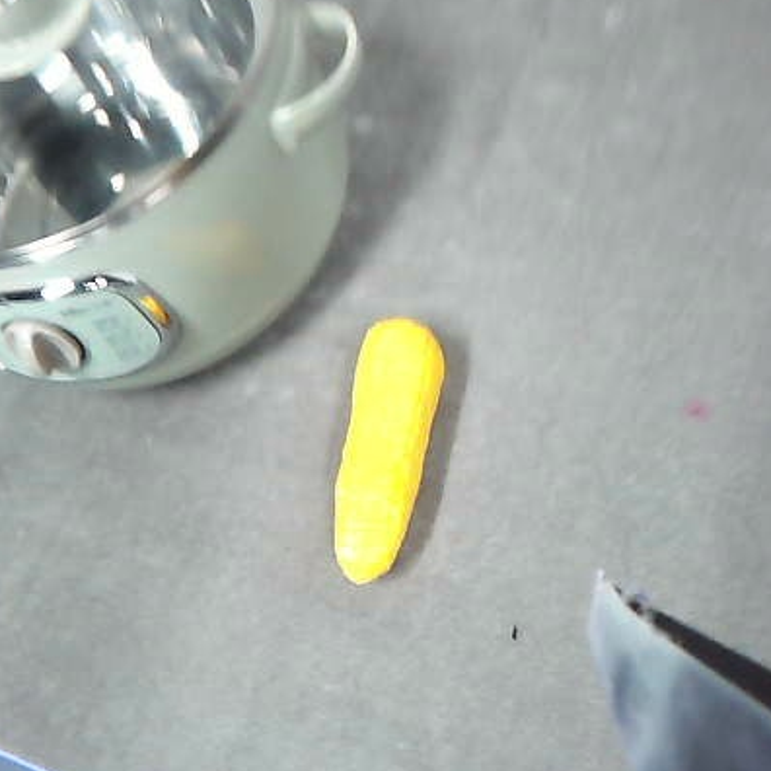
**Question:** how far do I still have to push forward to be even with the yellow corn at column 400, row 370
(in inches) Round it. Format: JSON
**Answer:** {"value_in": 12}

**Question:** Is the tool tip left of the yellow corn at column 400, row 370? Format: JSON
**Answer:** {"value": true}

